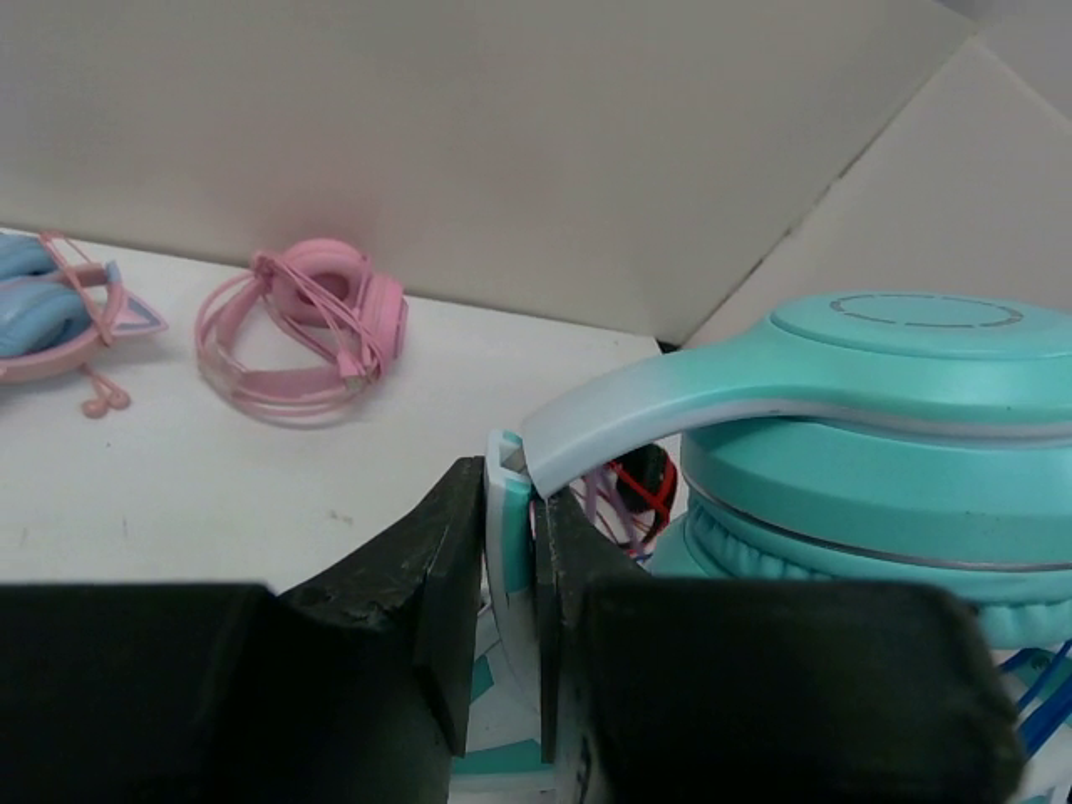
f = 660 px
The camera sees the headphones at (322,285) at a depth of 67.7 cm.
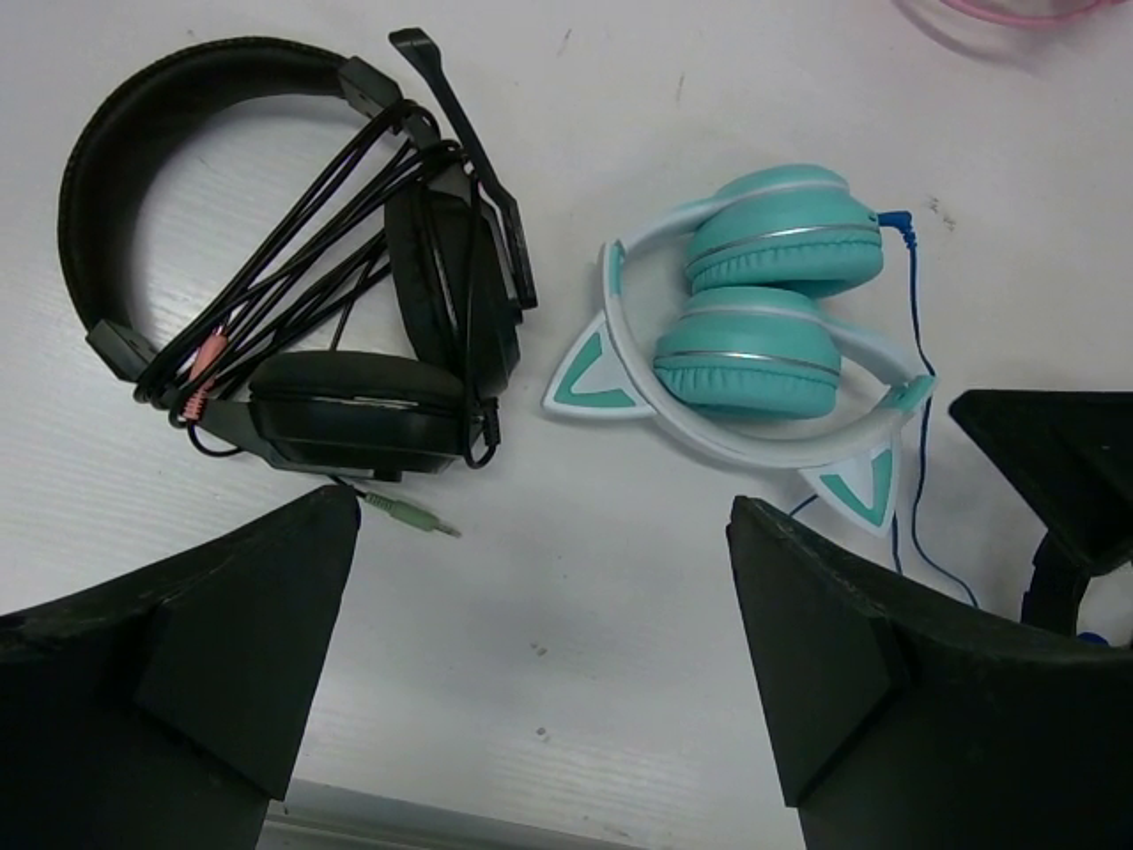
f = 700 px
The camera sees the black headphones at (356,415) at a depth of 24.9 cm.
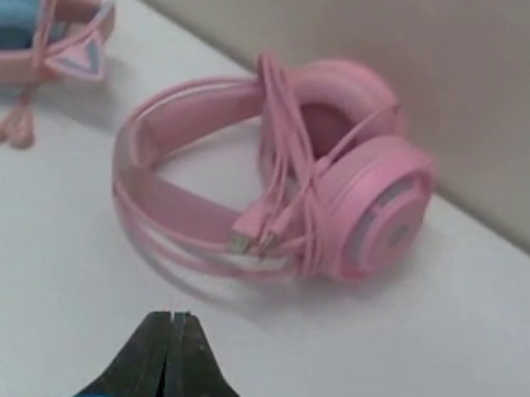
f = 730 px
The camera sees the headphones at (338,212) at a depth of 45.1 cm.
